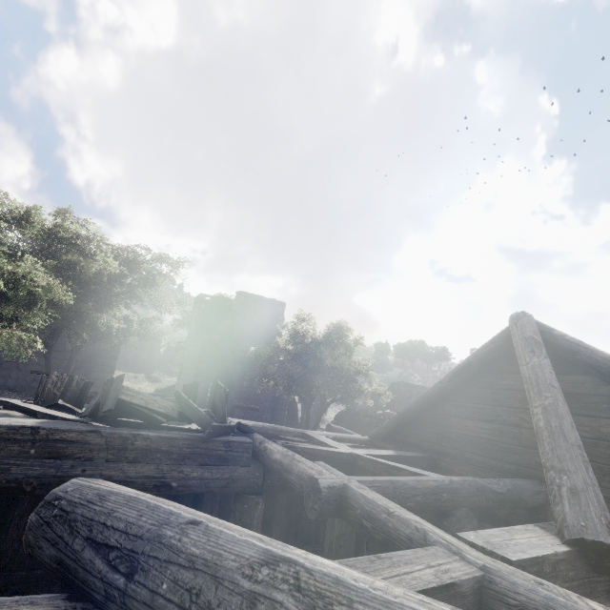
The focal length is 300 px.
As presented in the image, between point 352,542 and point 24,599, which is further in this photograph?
point 352,542

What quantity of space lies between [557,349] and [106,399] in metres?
7.93

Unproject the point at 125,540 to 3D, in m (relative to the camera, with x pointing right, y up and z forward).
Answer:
(-0.79, -1.04, 1.34)

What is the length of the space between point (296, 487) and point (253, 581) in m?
3.35

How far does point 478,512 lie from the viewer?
249 inches

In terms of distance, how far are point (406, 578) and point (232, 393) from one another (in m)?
21.2

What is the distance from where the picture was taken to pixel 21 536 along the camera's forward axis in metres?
5.69

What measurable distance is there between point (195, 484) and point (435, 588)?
406cm

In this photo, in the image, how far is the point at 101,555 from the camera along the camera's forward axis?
132 cm

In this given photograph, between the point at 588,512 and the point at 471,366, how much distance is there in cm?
455

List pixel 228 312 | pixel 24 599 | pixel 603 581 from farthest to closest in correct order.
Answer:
pixel 228 312
pixel 603 581
pixel 24 599

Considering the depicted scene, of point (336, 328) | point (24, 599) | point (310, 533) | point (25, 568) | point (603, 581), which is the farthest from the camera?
point (336, 328)

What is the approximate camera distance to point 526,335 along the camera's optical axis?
558 cm

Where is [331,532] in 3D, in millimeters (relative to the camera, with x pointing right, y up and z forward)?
(508, -4405, 5910)

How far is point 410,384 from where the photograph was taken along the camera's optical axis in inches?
994

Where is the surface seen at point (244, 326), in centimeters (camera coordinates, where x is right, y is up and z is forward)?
(-455, -161, 2295)

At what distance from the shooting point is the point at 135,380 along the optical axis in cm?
4088

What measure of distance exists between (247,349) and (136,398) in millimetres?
18171

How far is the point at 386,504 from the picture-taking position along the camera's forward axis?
3062 millimetres

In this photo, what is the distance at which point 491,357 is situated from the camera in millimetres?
6820

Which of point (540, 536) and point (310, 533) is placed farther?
point (310, 533)

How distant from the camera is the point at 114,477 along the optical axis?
431cm

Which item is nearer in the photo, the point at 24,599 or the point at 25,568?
the point at 24,599
